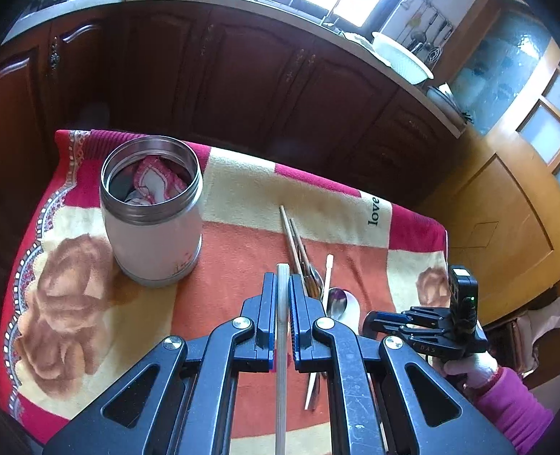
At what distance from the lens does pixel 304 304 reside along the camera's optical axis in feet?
0.296

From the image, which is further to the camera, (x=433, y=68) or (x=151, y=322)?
(x=433, y=68)

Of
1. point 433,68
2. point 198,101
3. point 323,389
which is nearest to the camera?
point 323,389

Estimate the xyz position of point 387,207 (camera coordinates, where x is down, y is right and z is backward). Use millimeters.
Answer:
(-38, 204, -388)

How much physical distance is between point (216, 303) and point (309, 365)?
7.30 inches

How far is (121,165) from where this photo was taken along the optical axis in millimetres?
147

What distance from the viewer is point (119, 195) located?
0.158 metres

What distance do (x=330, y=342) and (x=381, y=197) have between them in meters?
1.359

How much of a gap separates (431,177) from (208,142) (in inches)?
48.01

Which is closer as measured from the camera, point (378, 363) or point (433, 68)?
point (378, 363)

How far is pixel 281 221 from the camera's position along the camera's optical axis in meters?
0.316

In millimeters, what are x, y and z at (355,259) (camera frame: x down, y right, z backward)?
(51, 121, -343)

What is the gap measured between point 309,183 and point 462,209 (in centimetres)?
99.4

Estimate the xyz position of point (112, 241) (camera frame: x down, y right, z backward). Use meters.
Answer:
(0.012, -0.145, -0.153)

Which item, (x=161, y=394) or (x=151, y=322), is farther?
(x=151, y=322)

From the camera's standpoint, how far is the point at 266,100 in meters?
0.812

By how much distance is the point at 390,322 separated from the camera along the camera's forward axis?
0.258 m

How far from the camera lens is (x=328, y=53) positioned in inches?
25.01

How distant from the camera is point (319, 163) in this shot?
3.583ft

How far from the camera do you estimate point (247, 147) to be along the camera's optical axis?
3.331 feet

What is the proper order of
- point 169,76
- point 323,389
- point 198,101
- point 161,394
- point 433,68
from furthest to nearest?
point 433,68 > point 198,101 > point 169,76 > point 323,389 > point 161,394

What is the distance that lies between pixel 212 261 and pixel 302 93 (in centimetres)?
80.9

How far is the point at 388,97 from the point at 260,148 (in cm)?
64.4
